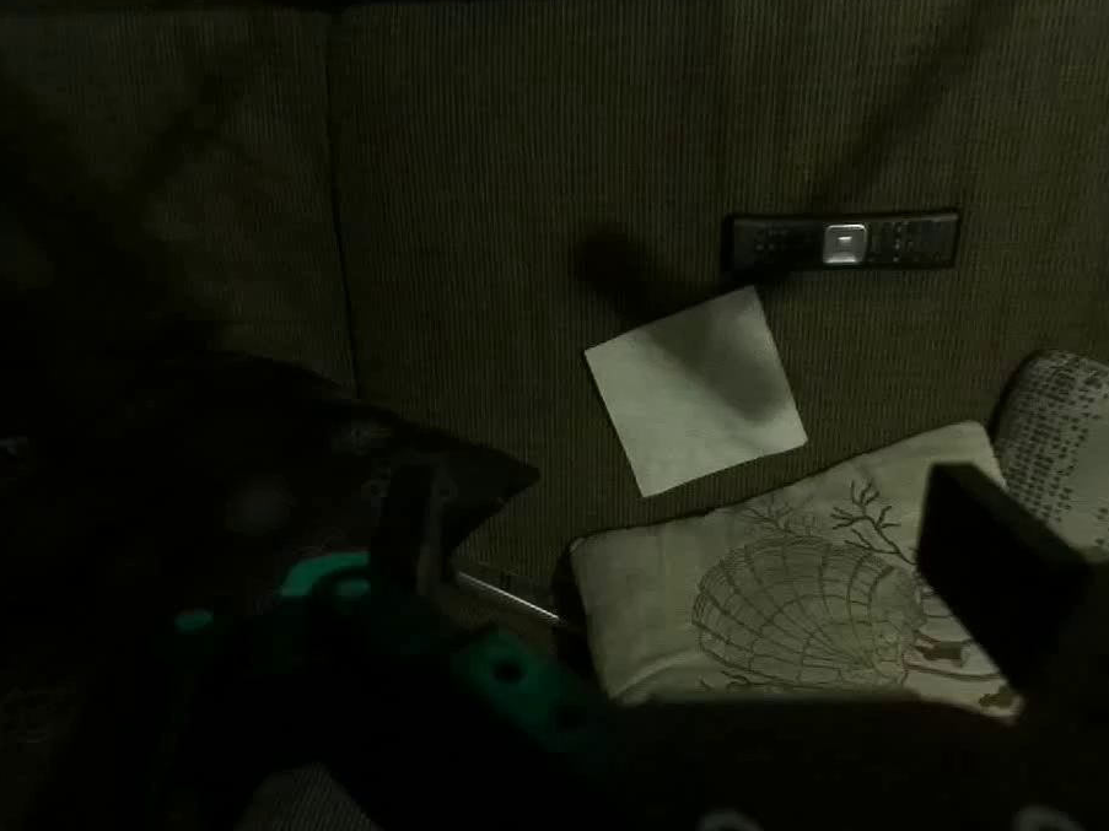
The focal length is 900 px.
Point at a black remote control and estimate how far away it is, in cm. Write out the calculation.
Location: (877, 239)
Edges: (723, 245), (955, 240)
Span in the image = sqrt((955 - 723)^2 + (245 - 240)^2) = 232 px
True span: about 19.0 cm
Distance = focal length * true span / span in the image = 900 * 19.0 / 232 = 73.7 cm
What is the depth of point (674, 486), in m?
0.876
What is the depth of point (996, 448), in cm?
80.7
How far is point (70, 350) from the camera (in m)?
0.923
